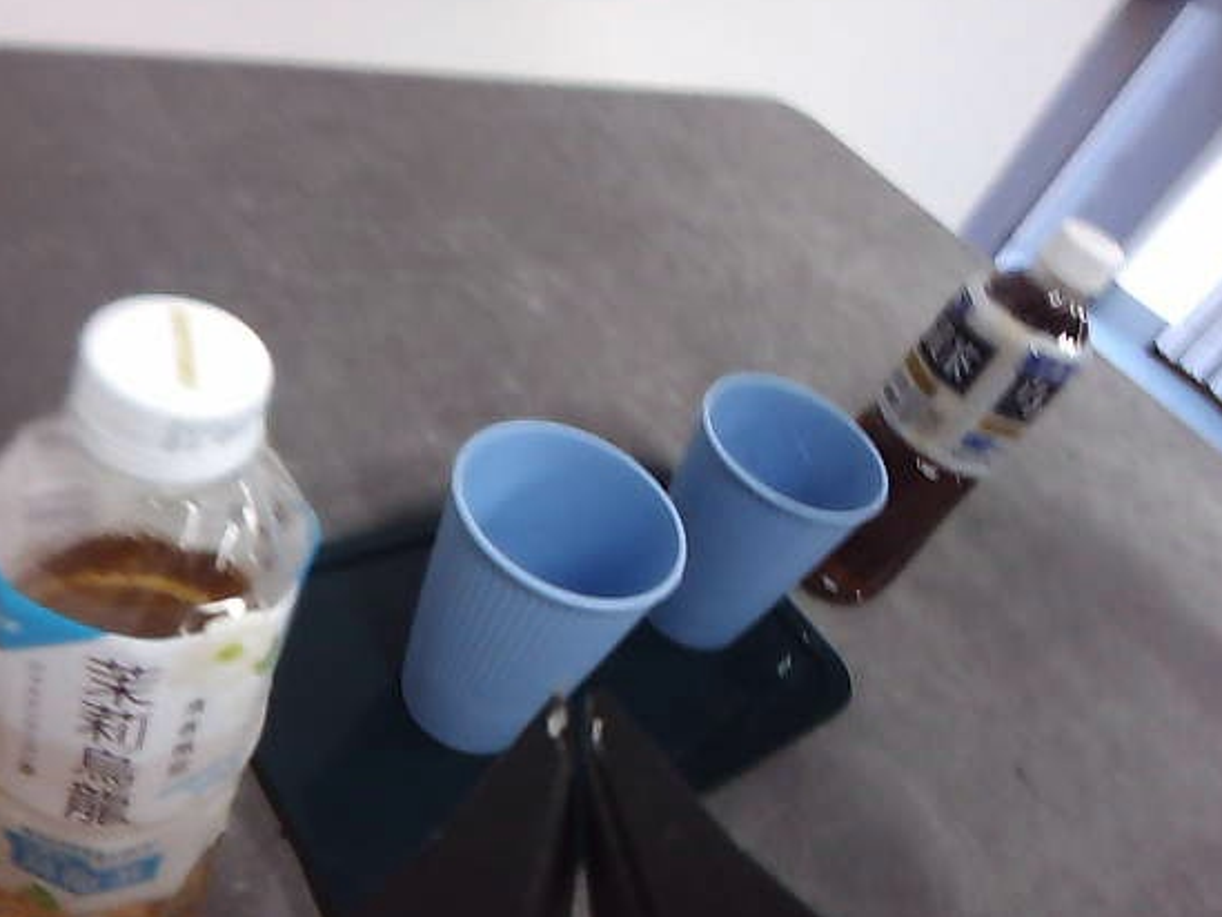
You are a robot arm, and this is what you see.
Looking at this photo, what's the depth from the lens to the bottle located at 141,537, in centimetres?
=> 17.9 cm.
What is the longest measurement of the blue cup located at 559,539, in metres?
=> 0.120 m.
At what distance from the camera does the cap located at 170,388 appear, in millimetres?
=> 166 mm.
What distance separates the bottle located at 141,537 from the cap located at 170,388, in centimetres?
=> 3.0 cm.
